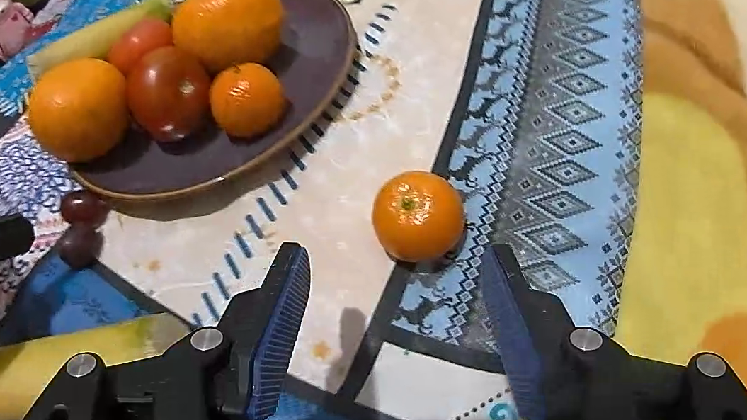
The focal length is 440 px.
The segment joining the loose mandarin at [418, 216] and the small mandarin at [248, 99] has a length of 10.1cm.
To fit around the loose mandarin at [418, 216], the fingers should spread 3.4cm.
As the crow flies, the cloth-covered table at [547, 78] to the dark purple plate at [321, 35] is 13.4cm.
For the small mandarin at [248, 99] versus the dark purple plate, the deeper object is the dark purple plate.
